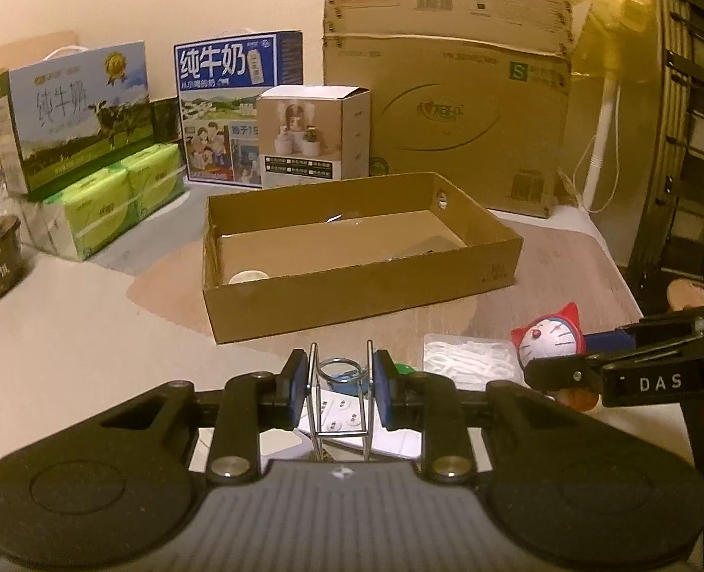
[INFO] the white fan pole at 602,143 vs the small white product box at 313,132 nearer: The small white product box
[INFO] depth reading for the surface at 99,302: 38 cm
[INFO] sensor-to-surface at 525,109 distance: 50 cm
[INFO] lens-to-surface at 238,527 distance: 5 cm
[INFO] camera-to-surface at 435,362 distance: 30 cm
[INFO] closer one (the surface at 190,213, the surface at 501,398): The surface at 501,398
